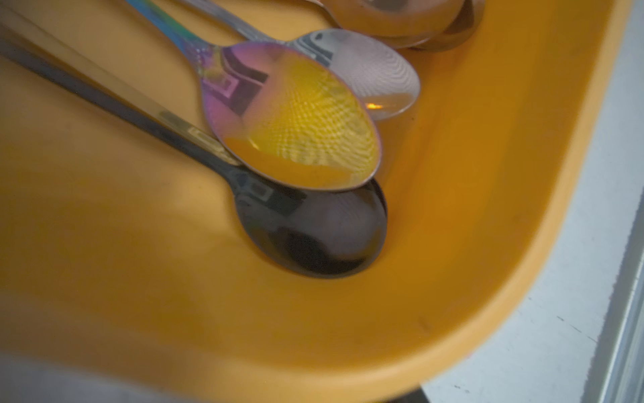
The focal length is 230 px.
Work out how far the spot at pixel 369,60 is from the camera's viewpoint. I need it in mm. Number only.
81
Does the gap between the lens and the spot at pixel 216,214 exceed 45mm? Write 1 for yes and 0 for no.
1
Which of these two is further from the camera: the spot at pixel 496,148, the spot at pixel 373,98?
spot at pixel 373,98
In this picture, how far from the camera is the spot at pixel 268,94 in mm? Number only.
75
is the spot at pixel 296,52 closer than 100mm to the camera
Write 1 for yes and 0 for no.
1
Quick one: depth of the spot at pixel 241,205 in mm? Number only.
78
